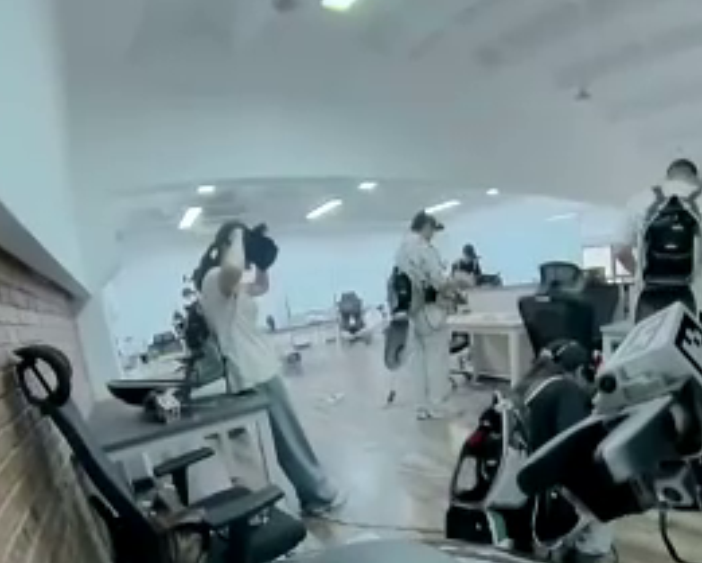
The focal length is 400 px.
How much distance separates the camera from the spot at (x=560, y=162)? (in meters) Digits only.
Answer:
3.892
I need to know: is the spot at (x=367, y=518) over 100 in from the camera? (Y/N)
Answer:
N.
